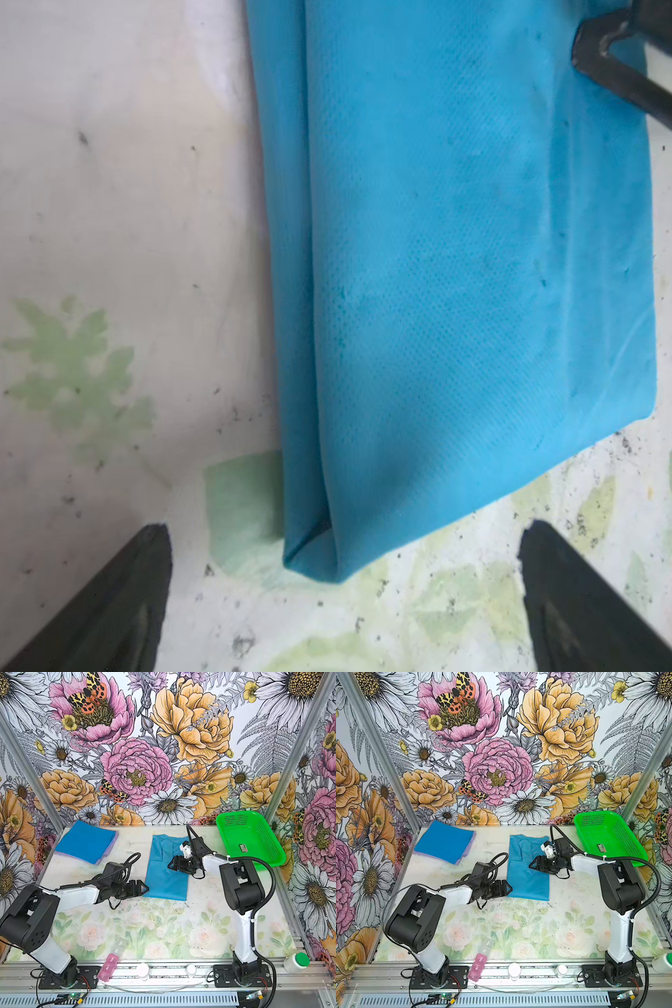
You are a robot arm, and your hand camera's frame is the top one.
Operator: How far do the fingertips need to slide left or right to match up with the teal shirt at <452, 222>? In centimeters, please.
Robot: 3.0 to the right
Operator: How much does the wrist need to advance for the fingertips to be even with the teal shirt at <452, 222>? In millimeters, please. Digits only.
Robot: 57
